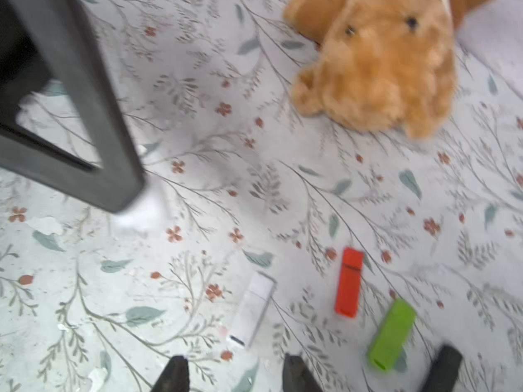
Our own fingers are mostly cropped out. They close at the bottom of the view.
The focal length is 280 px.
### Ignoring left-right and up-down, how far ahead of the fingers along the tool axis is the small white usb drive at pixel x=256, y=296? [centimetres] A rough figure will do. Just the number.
11

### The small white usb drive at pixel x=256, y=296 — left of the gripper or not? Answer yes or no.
no

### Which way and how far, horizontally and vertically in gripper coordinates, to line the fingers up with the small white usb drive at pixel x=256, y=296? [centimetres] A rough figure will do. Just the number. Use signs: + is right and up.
(2, -7)

